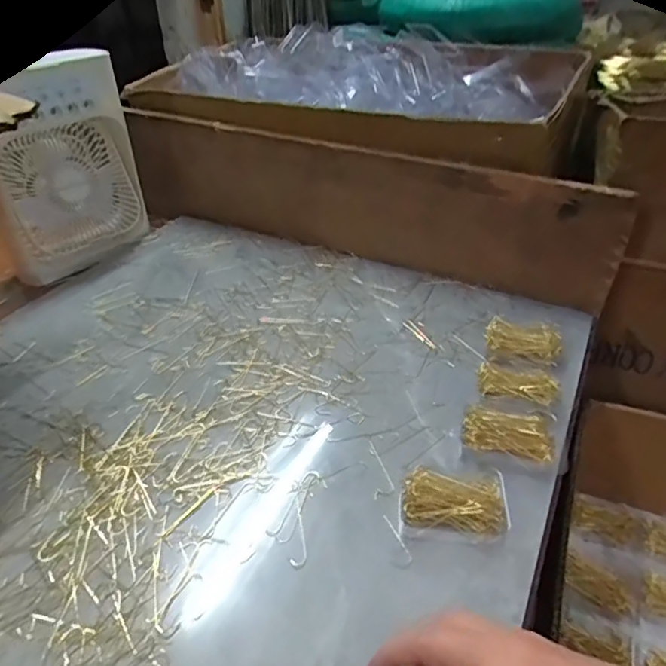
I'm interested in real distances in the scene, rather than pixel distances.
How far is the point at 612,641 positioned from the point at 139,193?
80.2cm

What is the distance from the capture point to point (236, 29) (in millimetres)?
1531

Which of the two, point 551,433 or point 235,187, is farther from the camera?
point 235,187

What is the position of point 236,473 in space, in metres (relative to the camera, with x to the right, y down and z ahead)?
(-0.079, 0.115, 0.439)

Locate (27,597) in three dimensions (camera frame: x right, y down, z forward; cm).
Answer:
(-20.2, 17.5, 35.6)

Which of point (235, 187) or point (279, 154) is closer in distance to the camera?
point (279, 154)

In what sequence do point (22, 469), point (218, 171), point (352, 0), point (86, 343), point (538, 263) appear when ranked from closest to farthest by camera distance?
point (22, 469)
point (86, 343)
point (538, 263)
point (218, 171)
point (352, 0)

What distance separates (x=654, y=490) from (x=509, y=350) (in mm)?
293

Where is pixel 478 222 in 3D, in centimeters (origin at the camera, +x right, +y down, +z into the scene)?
(17.9, -13.5, 66.1)

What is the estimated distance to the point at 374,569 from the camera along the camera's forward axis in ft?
1.228

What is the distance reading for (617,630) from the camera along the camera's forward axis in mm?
552

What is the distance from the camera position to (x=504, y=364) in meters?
0.532

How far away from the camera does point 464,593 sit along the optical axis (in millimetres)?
359

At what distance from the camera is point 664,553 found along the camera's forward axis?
2.009 feet

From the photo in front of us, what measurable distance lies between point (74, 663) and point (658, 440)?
59.5cm

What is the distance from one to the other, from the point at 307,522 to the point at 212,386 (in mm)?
181

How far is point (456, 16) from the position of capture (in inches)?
43.60

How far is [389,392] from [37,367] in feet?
1.177

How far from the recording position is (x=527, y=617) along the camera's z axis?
0.353 metres

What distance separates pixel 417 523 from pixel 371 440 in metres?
0.094

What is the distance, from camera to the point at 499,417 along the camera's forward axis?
462mm

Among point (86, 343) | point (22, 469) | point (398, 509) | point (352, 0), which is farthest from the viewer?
point (352, 0)

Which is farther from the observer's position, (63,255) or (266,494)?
(63,255)
